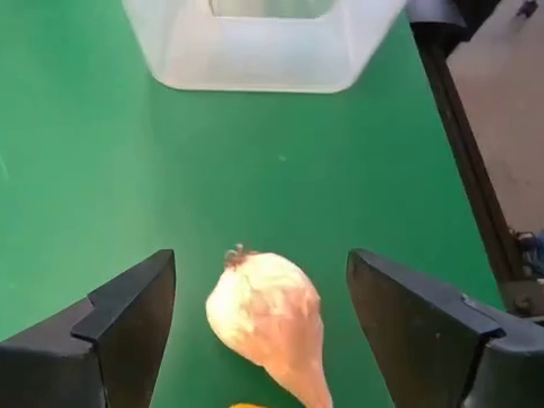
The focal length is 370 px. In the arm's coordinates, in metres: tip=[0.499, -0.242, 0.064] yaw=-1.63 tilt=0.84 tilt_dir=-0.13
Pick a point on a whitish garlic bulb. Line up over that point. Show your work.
Whitish garlic bulb: pixel (266, 321)
Spot straight below the gripper: (253, 288)
Error right in the picture: about 0.004 m
Error up in the picture: about -0.011 m
Picture right, in the arm's axes = (cos(yaw), sin(yaw)) = (cos(-1.63), sin(-1.63)) = (-0.059, -0.998)
Picture up, in the arm's axes = (-sin(yaw), cos(yaw)) = (0.998, -0.059)
Move = error right * picture right + error up * picture up = 0.004 * (-0.059, -0.998) + (-0.011) * (0.998, -0.059) = (-0.011, -0.003) m
Target = tip + move = (0.499, -0.242) + (-0.011, -0.003) = (0.488, -0.245) m
Distance to move = sqrt((-0.011)^2 + (-0.003)^2) = 0.011 m
Lined up before moving (within 0.02 m)? 0.011 < 0.02, so yes
